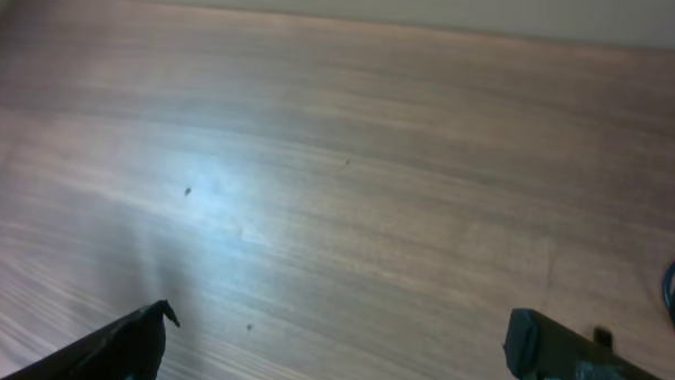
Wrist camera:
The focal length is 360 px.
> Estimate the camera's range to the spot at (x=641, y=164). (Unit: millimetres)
421 millimetres.
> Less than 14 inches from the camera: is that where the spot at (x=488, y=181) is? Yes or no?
No.
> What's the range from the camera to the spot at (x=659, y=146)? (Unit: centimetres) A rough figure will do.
42 centimetres.
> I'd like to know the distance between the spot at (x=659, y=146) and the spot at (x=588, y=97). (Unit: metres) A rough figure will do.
0.10 metres.
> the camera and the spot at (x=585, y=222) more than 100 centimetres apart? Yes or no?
No.
